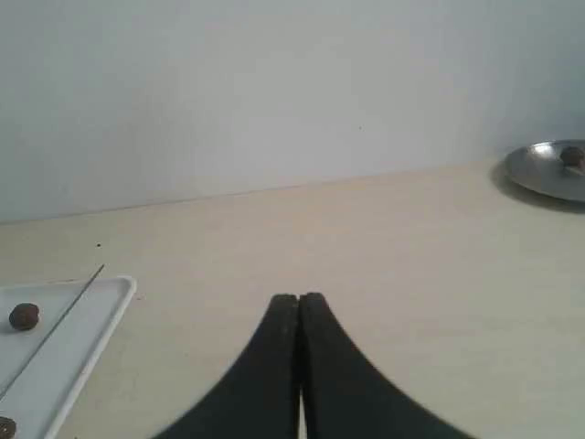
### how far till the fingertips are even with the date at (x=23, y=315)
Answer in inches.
11.2 in

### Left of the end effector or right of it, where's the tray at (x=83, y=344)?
left

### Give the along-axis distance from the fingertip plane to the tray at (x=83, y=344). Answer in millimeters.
254 mm

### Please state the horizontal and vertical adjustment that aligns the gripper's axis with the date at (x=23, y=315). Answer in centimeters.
left 26.3 cm; down 18.9 cm

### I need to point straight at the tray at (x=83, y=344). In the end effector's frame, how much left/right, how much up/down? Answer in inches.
left 7.6 in; down 7.9 in

